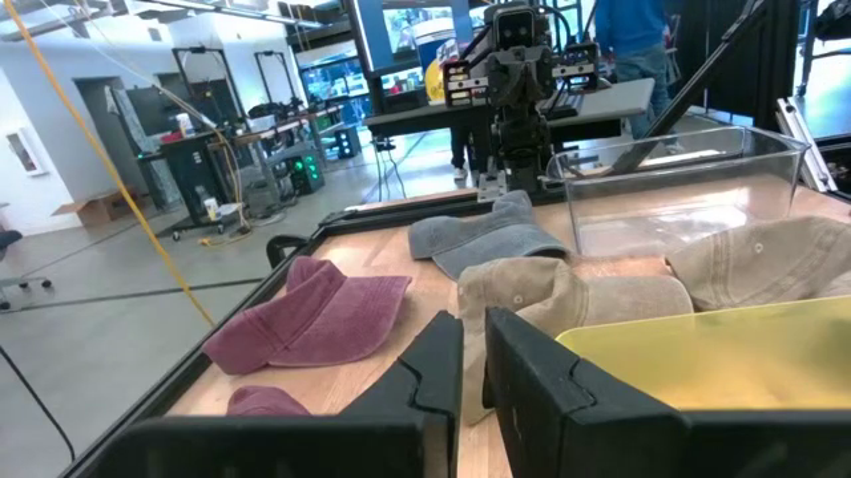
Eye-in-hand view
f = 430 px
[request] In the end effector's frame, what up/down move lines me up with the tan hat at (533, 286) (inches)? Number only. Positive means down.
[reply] 4.4
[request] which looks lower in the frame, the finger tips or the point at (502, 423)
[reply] the point at (502, 423)
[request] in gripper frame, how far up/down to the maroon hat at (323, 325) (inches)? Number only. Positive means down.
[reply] 6.8
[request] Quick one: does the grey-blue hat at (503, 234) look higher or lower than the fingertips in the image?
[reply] higher
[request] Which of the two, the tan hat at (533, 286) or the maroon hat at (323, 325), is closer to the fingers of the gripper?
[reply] tan hat
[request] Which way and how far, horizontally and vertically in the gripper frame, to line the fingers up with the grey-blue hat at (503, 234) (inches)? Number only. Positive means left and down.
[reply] [-3.1, 4.5]
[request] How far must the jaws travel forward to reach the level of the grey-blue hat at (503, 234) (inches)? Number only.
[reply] 15.9
